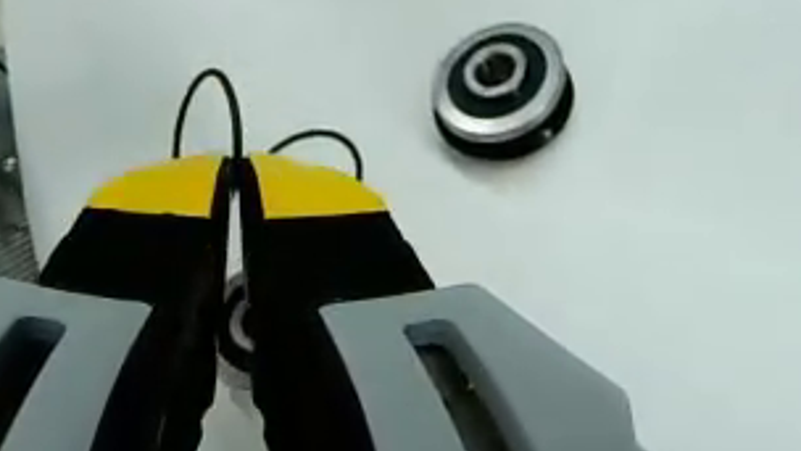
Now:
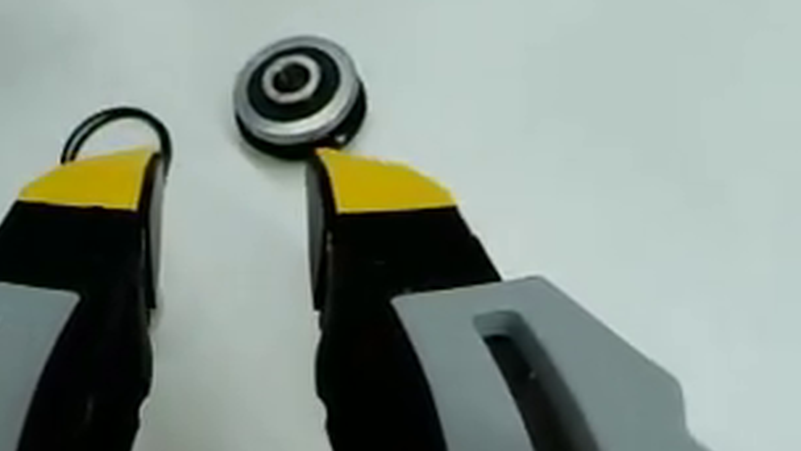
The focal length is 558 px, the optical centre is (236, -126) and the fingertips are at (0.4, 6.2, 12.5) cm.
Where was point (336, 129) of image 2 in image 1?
[545, 122]
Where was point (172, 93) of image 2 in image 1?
[356, 104]
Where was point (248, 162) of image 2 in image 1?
[449, 165]
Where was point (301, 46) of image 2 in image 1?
[503, 33]
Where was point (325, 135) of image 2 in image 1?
[533, 129]
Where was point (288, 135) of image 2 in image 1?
[495, 133]
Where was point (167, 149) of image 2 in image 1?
[357, 163]
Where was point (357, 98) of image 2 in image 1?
[564, 86]
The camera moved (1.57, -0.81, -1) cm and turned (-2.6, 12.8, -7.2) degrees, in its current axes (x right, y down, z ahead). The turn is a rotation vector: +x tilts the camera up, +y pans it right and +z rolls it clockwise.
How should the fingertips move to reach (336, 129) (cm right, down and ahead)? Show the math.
Match in image 1: (545, 122)
Lens distortion: too large to triangulate
Estimated depth: about 16.1 cm
Right of the camera: about 3.2 cm
Down from the camera: about 8.0 cm
From the fingertips = (right, down, depth) - fingertips = (3.2, 8.0, 16.1) - (0.4, 6.2, 12.5) = (2.8, 1.8, 3.6) cm
Would the fingertips close on that exact spot? no
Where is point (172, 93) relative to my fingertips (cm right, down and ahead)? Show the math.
Match in image 1: (356, 104)
Lens distortion: too large to triangulate
Estimated depth: about 20.7 cm
Right of the camera: about -2.5 cm
Down from the camera: about 8.6 cm
From the fingertips = (right, down, depth) - fingertips = (-2.5, 8.6, 20.7) - (0.4, 6.2, 12.5) = (-2.9, 2.4, 8.2) cm
Would the fingertips close on that exact spot? no
